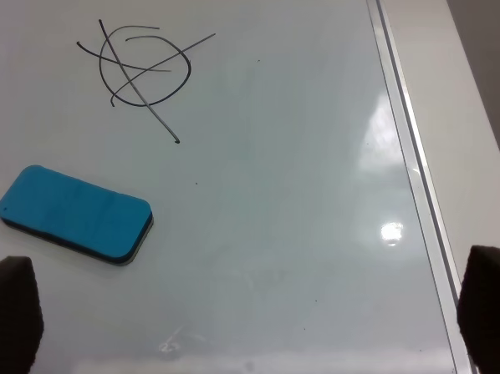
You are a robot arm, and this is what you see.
If the gripper were to line up with the eraser, would it shift left or right?
Answer:
left
How much space is there between your fingertips and the notes? (in cm) Round it. Digits only.
Answer:
39
How much farther forward along the approach axis is the eraser than the fingertips? (in cm) Round it. Digits only.
Answer:
24
